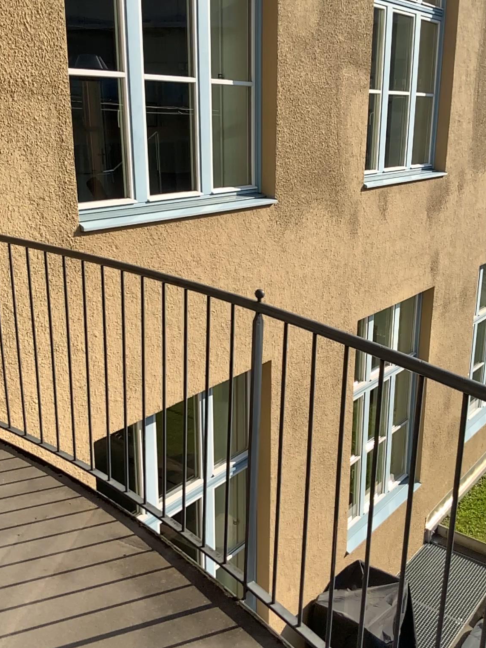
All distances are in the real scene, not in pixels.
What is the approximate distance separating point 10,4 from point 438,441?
2904 millimetres

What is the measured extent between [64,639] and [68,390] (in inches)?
77.3

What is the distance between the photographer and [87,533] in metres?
2.62

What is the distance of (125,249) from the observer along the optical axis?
13.5ft

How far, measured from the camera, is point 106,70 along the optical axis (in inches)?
158

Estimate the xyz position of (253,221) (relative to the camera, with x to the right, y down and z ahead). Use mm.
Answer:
(73, -736, 4845)

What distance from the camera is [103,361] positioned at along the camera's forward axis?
4.05 metres

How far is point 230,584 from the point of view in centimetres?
229

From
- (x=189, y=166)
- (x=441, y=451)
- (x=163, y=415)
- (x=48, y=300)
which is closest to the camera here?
(x=441, y=451)

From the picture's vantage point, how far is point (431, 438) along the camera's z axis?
151cm

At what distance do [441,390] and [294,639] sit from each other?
1024 millimetres

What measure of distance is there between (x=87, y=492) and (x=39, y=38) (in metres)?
2.20

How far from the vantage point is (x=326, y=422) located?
186 cm

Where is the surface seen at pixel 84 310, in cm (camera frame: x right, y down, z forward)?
(-90, -8, 387)

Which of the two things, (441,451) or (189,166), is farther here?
(189,166)

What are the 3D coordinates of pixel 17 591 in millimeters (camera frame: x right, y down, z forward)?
(-762, 902, 2317)

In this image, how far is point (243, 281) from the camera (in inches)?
190

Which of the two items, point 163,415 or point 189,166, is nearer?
point 163,415

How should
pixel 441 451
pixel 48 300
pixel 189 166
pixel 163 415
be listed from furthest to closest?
pixel 189 166 → pixel 48 300 → pixel 163 415 → pixel 441 451

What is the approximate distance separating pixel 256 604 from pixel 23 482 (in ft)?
4.17

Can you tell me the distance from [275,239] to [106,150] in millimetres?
1380

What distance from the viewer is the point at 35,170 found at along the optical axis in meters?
3.50
